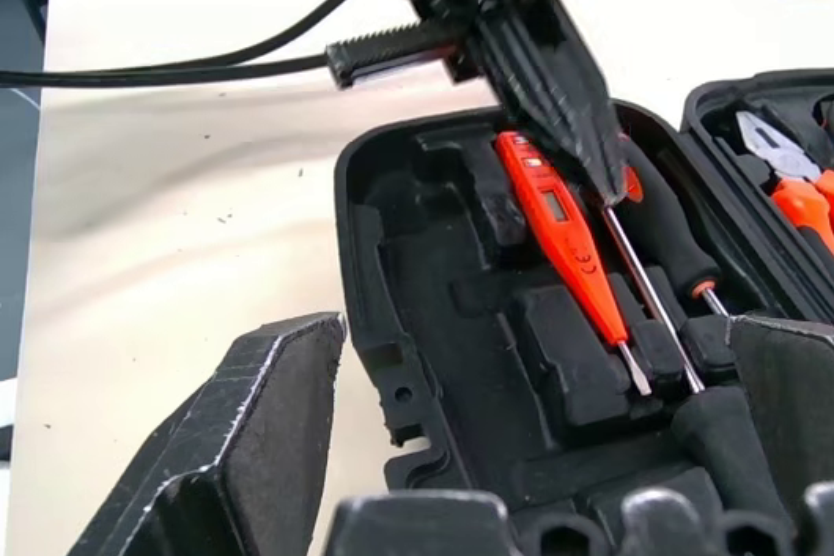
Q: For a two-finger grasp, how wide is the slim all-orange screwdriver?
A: about 16 millimeters
